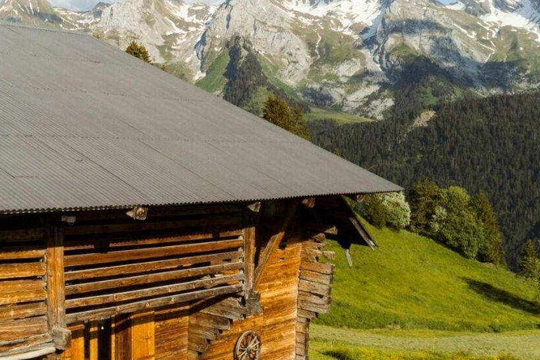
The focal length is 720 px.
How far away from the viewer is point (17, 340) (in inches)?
353

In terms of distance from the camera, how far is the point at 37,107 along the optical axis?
1139 centimetres

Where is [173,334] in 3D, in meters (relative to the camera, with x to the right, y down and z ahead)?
(-1.96, 3.12, 14.29)

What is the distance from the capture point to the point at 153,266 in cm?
1117

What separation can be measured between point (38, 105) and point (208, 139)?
3.28 metres

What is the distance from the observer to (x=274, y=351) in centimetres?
1684

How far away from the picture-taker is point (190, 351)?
47.5 feet

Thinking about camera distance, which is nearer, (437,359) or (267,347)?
(267,347)

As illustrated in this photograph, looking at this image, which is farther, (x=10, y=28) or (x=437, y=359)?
(x=437, y=359)

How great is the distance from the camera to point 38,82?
12776mm

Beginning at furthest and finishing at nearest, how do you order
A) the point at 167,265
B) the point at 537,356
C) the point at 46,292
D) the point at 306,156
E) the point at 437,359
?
1. the point at 537,356
2. the point at 437,359
3. the point at 306,156
4. the point at 167,265
5. the point at 46,292

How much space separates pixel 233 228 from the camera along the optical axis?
1288cm

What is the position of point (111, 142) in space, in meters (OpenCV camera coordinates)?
(-2.49, -0.60, 11.02)

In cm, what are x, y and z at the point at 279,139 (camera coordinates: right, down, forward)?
(15, -86, 1550)

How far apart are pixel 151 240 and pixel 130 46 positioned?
154 ft

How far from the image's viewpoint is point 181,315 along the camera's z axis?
14.4 meters

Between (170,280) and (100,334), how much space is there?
2.18 meters

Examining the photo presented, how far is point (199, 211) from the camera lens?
12078mm

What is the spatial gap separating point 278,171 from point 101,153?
12.0 ft

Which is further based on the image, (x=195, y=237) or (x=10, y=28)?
(x=10, y=28)

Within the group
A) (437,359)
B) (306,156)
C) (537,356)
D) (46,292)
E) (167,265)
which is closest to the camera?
(46,292)

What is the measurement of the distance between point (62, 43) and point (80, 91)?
3.94 m

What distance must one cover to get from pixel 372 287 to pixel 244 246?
59.2 metres
